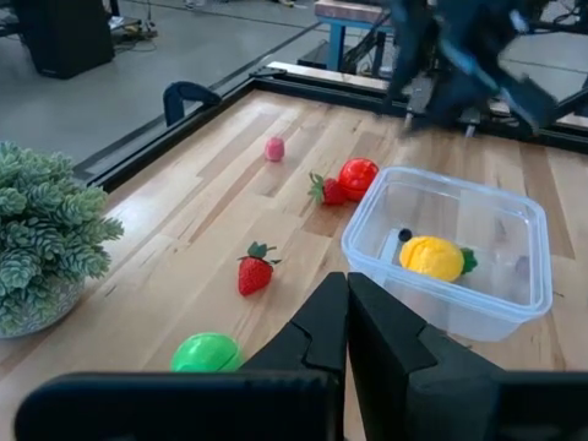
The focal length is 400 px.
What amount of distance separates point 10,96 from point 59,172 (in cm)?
329.5

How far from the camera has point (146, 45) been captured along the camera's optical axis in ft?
13.086

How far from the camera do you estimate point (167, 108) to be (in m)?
0.699

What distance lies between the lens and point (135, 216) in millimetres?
458

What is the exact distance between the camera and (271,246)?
1.403 feet

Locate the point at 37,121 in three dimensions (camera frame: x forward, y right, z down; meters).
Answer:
(2.601, -1.627, -0.626)

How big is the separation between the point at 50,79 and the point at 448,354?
151.80 inches

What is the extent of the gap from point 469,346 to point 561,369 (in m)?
0.075

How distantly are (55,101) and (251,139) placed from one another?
2.851m

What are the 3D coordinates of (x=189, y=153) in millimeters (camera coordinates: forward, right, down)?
(577, -149, -95)

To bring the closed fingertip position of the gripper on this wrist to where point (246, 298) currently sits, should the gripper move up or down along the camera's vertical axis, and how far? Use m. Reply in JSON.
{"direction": "down", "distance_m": 0.052}

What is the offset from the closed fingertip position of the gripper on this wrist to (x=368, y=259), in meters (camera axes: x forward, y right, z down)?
(0.223, 0.046, 0.012)

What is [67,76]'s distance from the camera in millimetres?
3207

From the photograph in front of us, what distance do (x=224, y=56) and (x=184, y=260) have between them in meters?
3.799

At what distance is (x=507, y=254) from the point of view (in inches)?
16.68

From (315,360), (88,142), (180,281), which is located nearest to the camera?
(315,360)

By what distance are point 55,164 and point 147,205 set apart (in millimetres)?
167

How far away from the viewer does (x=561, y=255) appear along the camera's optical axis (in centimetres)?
42.8

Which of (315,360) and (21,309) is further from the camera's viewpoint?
(21,309)

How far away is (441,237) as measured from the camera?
1.482 ft

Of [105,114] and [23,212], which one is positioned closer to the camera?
[23,212]

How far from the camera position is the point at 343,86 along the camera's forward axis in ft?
2.562

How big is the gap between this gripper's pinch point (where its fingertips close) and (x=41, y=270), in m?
0.248

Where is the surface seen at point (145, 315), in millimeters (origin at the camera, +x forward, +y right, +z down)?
(350, -129, 83)

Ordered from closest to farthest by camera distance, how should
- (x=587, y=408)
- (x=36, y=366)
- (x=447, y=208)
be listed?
(x=587, y=408) < (x=36, y=366) < (x=447, y=208)

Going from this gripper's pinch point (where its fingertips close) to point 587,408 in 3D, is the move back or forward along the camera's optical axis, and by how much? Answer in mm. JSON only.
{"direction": "back", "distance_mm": 75}

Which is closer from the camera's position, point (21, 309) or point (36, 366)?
point (21, 309)
